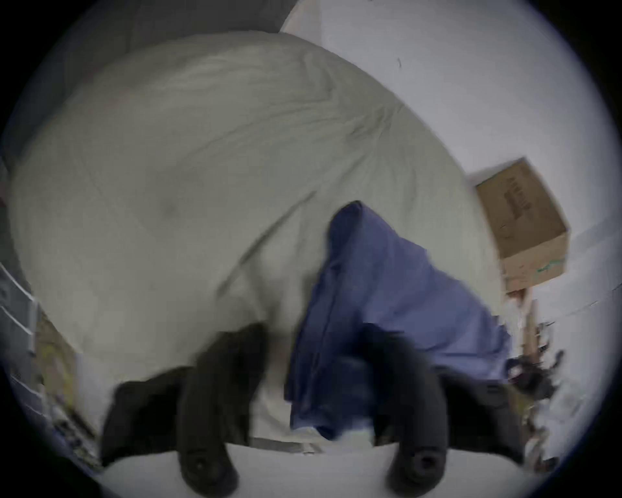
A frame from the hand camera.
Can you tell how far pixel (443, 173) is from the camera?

Around 40.9 cm.

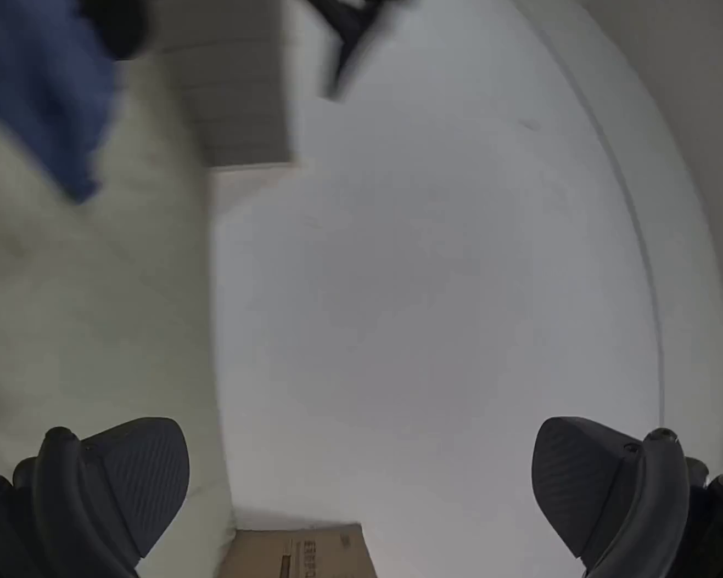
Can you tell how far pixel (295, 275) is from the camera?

Around 120.0 cm.

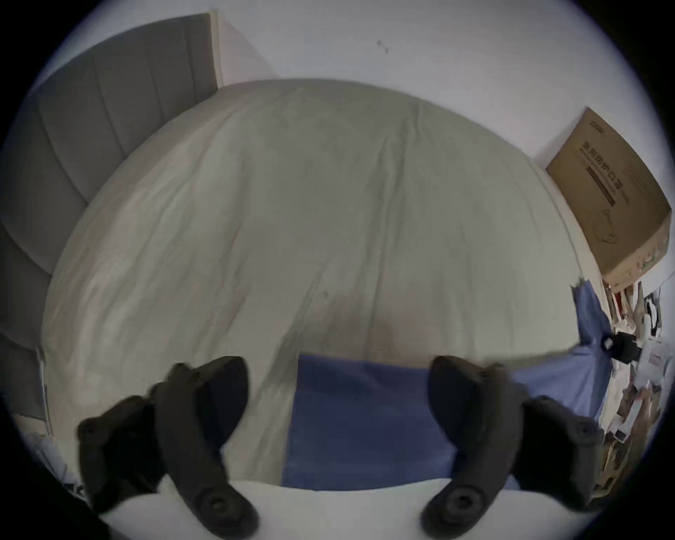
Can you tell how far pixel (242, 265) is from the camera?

Around 14.4 cm.

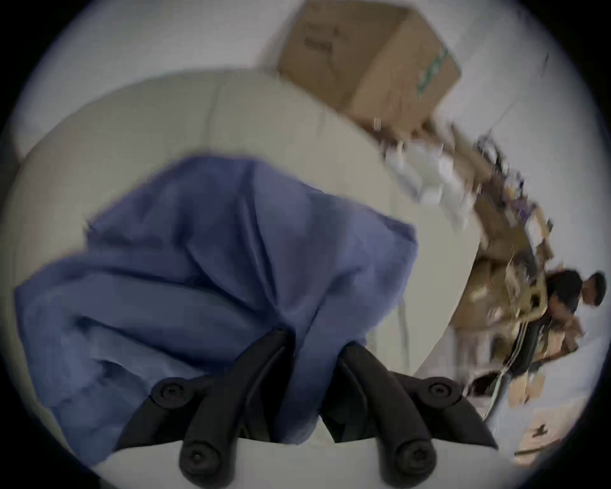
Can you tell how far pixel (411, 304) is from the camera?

Around 20.9 cm.

